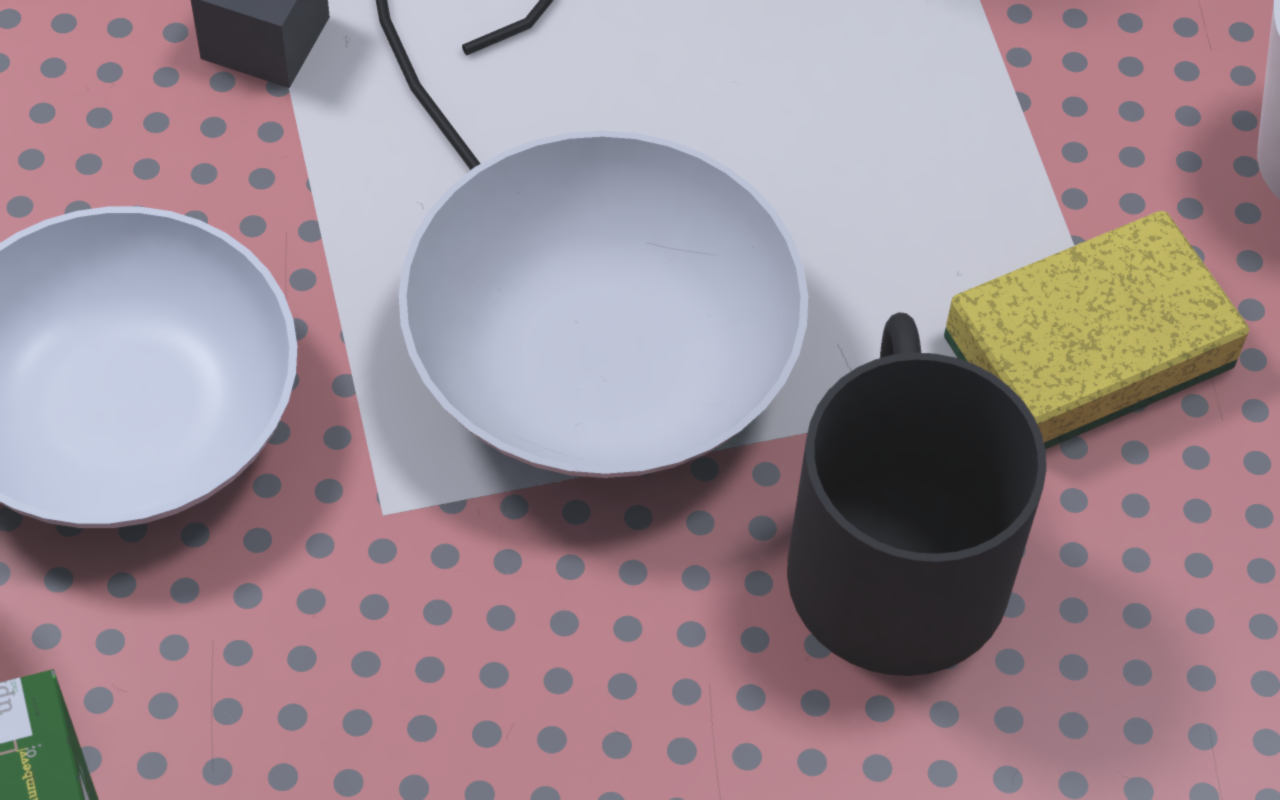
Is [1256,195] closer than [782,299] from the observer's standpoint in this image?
No

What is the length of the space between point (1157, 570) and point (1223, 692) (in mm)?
54

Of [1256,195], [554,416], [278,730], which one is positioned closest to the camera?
[278,730]

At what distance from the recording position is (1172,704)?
103.9 centimetres

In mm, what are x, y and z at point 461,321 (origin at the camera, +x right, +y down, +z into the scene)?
(-70, -31, 1099)

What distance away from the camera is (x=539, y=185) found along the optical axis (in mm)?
1117

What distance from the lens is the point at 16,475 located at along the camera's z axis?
106.3 cm

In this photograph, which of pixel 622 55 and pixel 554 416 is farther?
pixel 622 55

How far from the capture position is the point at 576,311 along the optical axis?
111.6cm

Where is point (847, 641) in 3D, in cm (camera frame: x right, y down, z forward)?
(7.6, 8.9, 103.2)

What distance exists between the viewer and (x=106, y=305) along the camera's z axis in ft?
3.636

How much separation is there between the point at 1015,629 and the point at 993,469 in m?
0.062

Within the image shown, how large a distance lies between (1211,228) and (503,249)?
11.43 inches

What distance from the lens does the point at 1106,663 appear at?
3.435 feet

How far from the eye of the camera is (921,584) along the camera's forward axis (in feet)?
3.214

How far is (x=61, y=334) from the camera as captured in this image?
110.3 cm

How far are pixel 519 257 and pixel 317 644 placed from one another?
181 mm
